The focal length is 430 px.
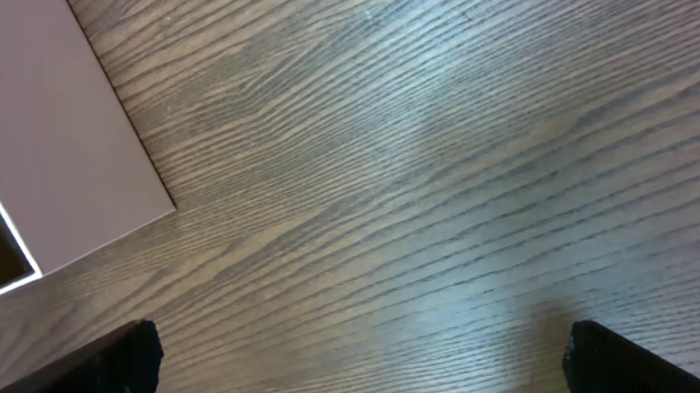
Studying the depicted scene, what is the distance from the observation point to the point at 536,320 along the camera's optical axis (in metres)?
0.251

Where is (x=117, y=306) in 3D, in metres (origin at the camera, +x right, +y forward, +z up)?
(-0.193, 0.358, -0.092)

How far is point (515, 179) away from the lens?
231 millimetres

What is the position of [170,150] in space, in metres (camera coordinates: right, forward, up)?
(-0.123, 0.293, 0.032)

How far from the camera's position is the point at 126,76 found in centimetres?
28.5

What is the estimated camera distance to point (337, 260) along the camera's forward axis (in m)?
0.280

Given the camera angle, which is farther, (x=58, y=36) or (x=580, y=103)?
(x=58, y=36)

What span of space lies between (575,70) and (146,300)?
34.0cm

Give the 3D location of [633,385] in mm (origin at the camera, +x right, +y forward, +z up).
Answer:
(48, 72, -32)

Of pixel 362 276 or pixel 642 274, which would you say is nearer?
pixel 642 274

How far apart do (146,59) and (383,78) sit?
0.518 ft

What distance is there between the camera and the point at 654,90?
0.652ft

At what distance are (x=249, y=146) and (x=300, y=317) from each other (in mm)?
125

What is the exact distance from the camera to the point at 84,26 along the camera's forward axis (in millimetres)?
282

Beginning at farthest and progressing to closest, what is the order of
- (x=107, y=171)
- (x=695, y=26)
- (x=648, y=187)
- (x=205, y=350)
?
(x=205, y=350) → (x=107, y=171) → (x=648, y=187) → (x=695, y=26)

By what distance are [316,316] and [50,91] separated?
0.214 meters

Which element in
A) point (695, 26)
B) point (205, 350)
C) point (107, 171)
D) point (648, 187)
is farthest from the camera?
point (205, 350)

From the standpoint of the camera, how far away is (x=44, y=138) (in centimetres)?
23.3

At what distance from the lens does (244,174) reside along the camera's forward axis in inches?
11.07

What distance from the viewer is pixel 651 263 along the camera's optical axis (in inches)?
8.75

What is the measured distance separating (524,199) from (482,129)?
0.045 meters

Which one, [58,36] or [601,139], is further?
[58,36]

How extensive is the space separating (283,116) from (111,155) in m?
0.113
